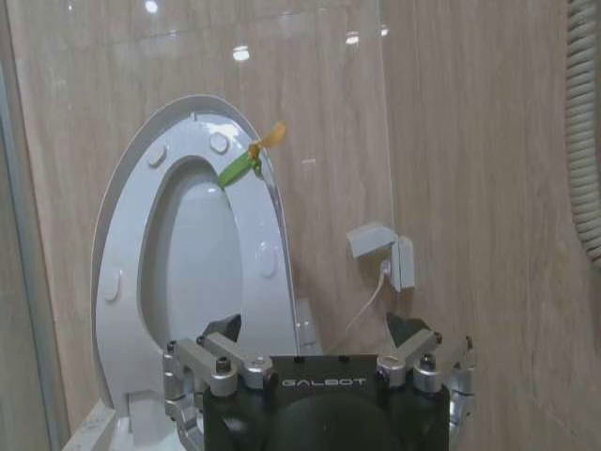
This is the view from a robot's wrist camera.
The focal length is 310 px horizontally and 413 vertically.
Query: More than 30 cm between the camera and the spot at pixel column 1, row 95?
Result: Yes.
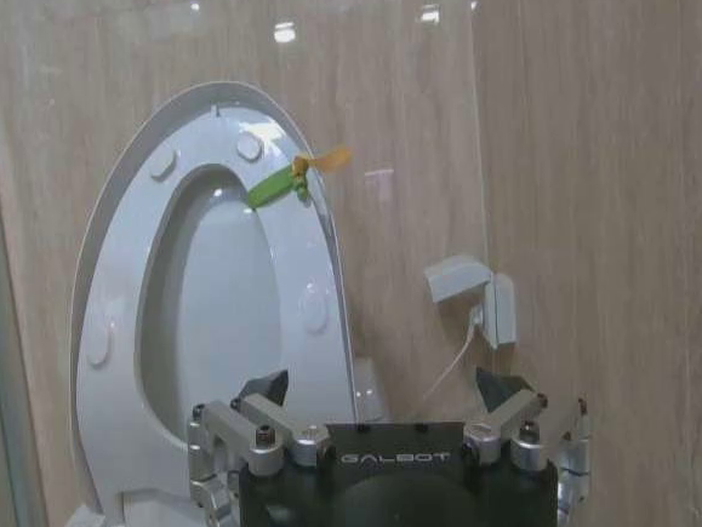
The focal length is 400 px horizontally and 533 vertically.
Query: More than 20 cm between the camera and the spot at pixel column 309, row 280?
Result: Yes.
